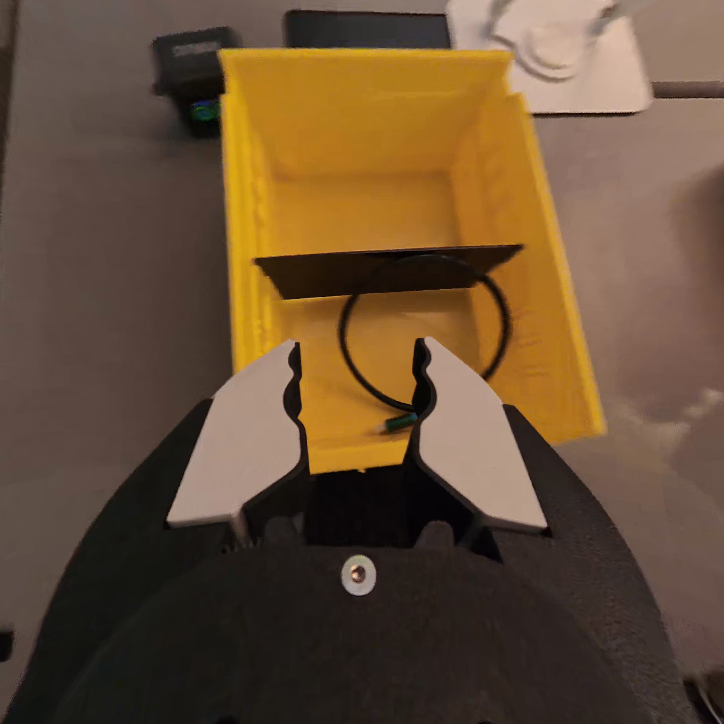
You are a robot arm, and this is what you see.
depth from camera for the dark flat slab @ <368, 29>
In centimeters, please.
34.8 cm
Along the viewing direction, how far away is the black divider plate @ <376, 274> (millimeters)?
245 mm
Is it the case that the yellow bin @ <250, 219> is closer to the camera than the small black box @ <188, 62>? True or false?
true
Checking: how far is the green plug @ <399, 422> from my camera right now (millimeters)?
257 mm
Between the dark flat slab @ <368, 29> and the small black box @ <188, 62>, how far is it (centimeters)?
22.2 cm
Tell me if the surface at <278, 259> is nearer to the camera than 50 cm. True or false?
true
